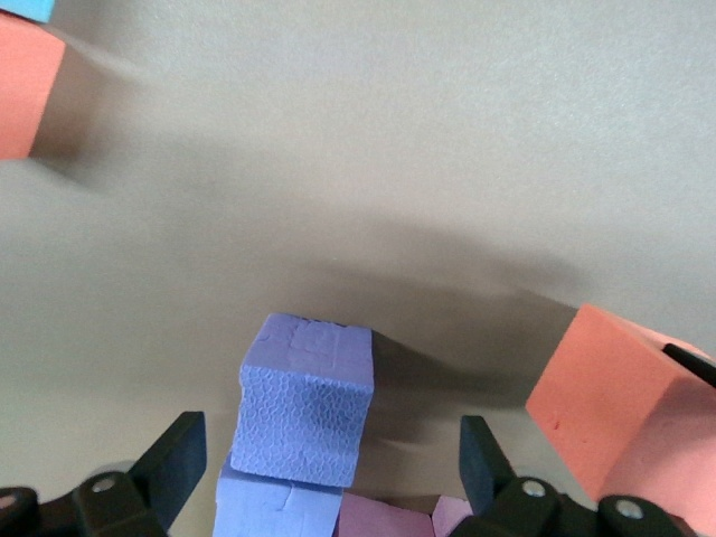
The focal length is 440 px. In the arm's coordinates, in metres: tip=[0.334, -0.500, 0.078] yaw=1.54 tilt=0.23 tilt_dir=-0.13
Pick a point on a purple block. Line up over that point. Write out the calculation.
Purple block: pixel (309, 397)
Where the gripper would land: (338, 398)
Offset right in the picture: about -0.012 m
Offset up in the picture: about 0.001 m
Picture right, in the arm's axes = (cos(yaw), sin(yaw)) = (cos(1.54), sin(1.54)) = (0.031, 1.000)
Picture up, in the arm's axes = (-sin(yaw), cos(yaw)) = (-1.000, 0.031)
Move = offset right * picture right + offset up * picture up = -0.012 * (0.031, 1.000) + 0.001 * (-1.000, 0.031) = (-0.001, -0.012) m
New position = tip + move = (0.334, -0.500) + (-0.001, -0.012) = (0.333, -0.512) m
Distance to move = sqrt((-0.001)^2 + (-0.012)^2) = 0.012 m
Already lined up (within 0.02 m)? 0.012 < 0.02, so yes
